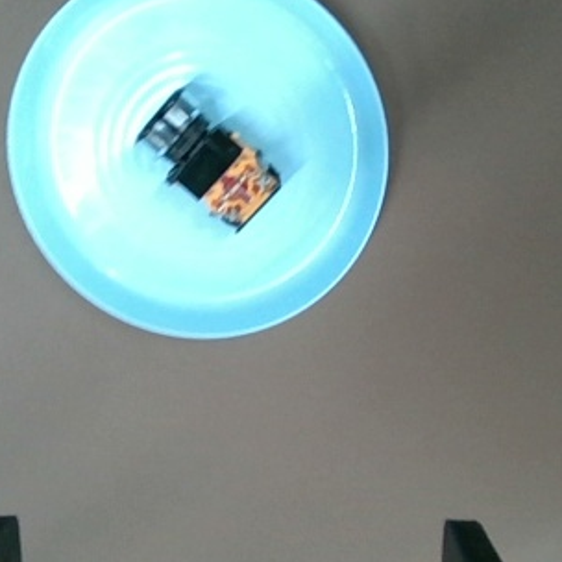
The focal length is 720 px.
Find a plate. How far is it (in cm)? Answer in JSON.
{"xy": [272, 67], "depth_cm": 34.3}
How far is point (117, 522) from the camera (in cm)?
44.4
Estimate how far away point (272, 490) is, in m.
0.433
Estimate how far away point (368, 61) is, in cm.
34.8
